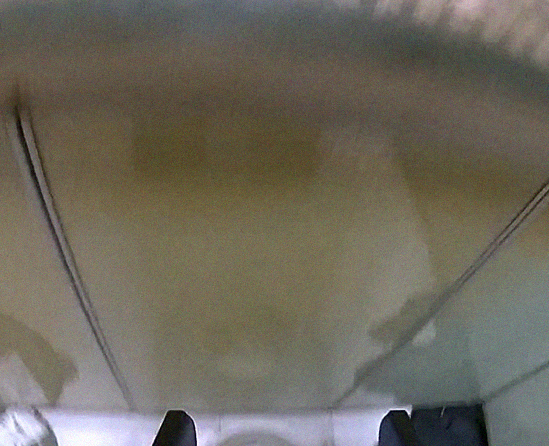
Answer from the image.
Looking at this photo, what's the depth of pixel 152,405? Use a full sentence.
Pixel 152,405 appears at a camera distance of 66.6 cm.

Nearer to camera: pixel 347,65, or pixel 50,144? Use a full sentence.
Of pixel 347,65 and pixel 50,144, nearest the camera position is pixel 347,65.

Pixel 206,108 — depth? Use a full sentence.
The distance from the camera to pixel 206,108 is 21.6 cm.

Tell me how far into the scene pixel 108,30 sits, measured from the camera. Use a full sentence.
From the lens, pixel 108,30 is about 16.2 cm away.

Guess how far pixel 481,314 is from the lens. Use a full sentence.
The distance from the camera to pixel 481,314 comes out to 44.4 cm.

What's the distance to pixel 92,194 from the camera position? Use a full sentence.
Relative to the camera, pixel 92,194 sits at a depth of 25.9 cm.

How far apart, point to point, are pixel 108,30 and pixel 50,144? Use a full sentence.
Measured in 3D, the distance from pixel 108,30 to pixel 50,144 is 8.8 cm.

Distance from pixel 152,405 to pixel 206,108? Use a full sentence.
The distance separating pixel 206,108 and pixel 152,405 is roughly 59.1 cm.

